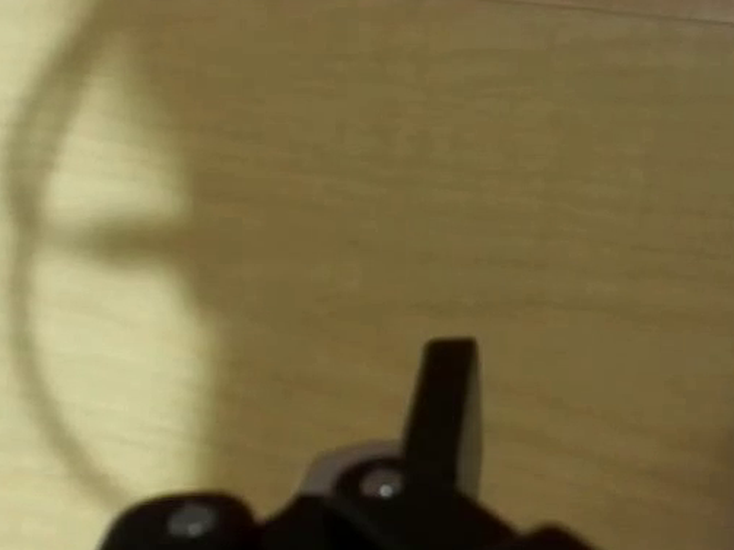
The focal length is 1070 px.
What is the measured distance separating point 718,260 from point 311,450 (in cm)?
13.6

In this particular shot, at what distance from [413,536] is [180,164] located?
24.7 centimetres

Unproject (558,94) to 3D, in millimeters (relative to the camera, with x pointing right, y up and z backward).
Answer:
(53, 51, -294)

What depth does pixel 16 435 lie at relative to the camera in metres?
0.373

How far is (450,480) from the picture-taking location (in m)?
0.122

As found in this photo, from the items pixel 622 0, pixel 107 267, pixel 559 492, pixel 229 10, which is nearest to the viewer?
pixel 622 0

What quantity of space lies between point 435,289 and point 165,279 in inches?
3.40

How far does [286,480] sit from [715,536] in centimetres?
13.1

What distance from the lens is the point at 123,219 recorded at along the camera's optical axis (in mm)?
350

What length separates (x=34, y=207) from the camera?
360mm

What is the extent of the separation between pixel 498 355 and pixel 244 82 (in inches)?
4.34

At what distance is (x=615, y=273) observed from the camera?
29.4 centimetres

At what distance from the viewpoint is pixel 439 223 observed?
311 millimetres

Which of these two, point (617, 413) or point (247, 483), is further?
point (247, 483)

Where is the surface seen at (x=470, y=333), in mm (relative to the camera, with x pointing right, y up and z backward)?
(30, -17, -311)

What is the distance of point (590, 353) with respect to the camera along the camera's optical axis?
0.299 meters

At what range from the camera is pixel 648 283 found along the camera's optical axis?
11.43 inches

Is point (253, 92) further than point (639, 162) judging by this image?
Yes

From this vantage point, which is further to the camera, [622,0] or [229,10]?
[229,10]

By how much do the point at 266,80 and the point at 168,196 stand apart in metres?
0.048

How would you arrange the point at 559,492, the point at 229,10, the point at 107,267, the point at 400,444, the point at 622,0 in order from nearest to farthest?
the point at 400,444 → the point at 622,0 → the point at 559,492 → the point at 229,10 → the point at 107,267

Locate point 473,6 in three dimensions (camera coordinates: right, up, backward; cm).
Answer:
(3.0, 7.6, -30.1)

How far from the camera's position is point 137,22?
34.0 centimetres
